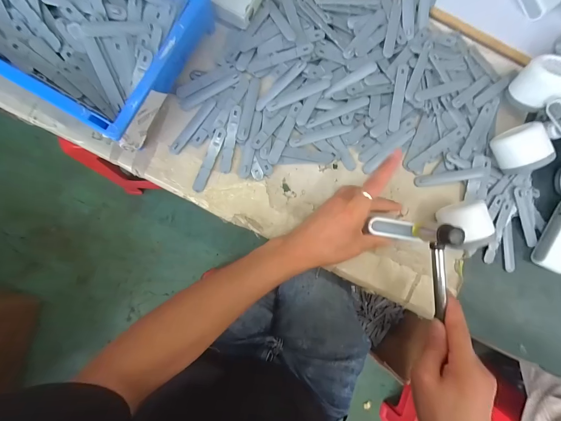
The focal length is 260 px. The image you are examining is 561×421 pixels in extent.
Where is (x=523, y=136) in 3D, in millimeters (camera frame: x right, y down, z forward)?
(334, -101, 360)

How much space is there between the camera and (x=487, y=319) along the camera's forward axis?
0.384 m

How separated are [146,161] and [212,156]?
3.51 inches

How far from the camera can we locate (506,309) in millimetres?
388

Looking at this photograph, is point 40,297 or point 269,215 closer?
point 269,215

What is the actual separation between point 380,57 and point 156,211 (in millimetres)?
932

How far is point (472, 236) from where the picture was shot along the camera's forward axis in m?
0.341

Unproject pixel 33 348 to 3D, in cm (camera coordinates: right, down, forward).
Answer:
(-84.4, 47.1, 89.5)

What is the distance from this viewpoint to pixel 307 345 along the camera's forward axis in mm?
453

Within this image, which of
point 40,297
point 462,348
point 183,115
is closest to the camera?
point 462,348

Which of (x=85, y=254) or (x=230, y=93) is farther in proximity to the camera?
(x=85, y=254)

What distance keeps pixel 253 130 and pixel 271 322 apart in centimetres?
34.6

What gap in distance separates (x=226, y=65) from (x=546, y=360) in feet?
2.057

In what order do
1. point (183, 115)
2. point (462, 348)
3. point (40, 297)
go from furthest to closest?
1. point (40, 297)
2. point (183, 115)
3. point (462, 348)

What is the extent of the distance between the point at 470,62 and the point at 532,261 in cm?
31.0

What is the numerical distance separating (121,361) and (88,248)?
0.952 meters

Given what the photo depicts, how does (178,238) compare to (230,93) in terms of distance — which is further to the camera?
(178,238)

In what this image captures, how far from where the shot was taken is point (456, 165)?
38.3 centimetres

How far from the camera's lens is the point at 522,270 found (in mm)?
387

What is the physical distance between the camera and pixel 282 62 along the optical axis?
36.2cm

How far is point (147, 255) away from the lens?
1020mm

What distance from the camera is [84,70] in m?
0.291

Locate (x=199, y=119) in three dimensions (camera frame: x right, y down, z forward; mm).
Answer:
(-113, -126, 365)
